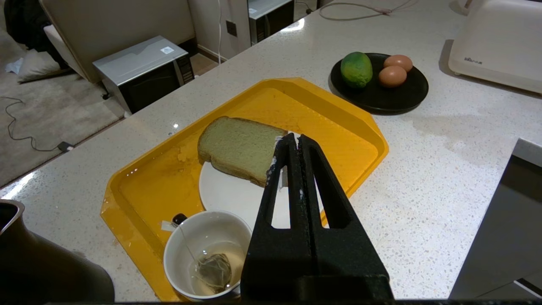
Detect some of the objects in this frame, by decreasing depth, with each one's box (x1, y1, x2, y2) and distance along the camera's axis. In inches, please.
white pillow: [18, 49, 65, 83]; 82.8 in
silver microwave oven: [93, 36, 194, 114]; 65.0 in
brown egg: [384, 55, 413, 72]; 22.9 in
black plate: [330, 53, 429, 114]; 22.1 in
brown egg: [379, 66, 407, 88]; 22.0 in
green lime: [340, 52, 373, 89]; 21.3 in
white toaster: [448, 0, 542, 94]; 20.6 in
bread slice: [198, 116, 287, 187]; 17.7 in
yellow tray: [101, 78, 388, 301]; 17.5 in
white plate: [199, 162, 290, 230]; 16.5 in
white mug: [163, 211, 252, 302]; 12.5 in
tea bag: [196, 253, 232, 294]; 12.2 in
dark metal pitcher: [0, 200, 114, 304]; 9.5 in

